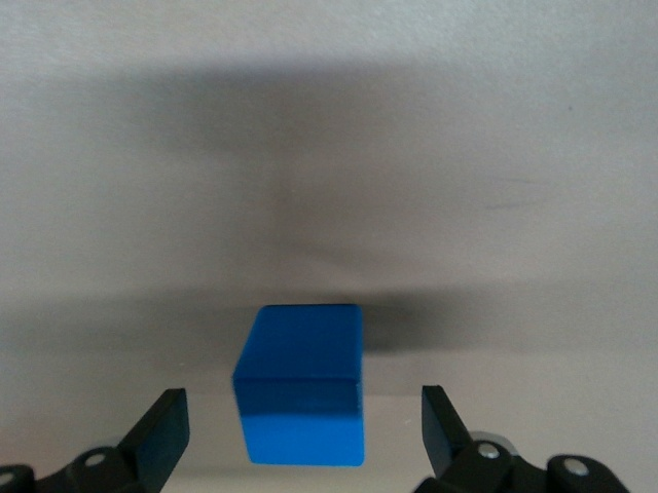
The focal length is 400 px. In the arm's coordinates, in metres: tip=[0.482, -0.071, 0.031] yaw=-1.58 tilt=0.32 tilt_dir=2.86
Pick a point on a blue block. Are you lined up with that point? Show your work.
Blue block: pixel (298, 370)
Spot straight below the gripper: (305, 392)
Offset right in the image ≈ -0.001 m
Offset up in the image ≈ 0.018 m
Image right, in the arm's axes = (cos(yaw), sin(yaw)) = (cos(-1.58), sin(-1.58)) = (-0.009, -1.000)
Image up, in the arm's axes = (-sin(yaw), cos(yaw)) = (1.000, -0.009)
Move = offset right × image right + offset up × image up = -0.001 × (-0.009, -1.000) + 0.018 × (1.000, -0.009) = (0.018, 0.001) m
New position = tip + move = (0.482, -0.071) + (0.018, 0.001) = (0.500, -0.070) m
Distance to move = √(0.018² + 0.001²) = 0.018 m
Lined up (within 0.02 m)? 0.018 < 0.02, so yes
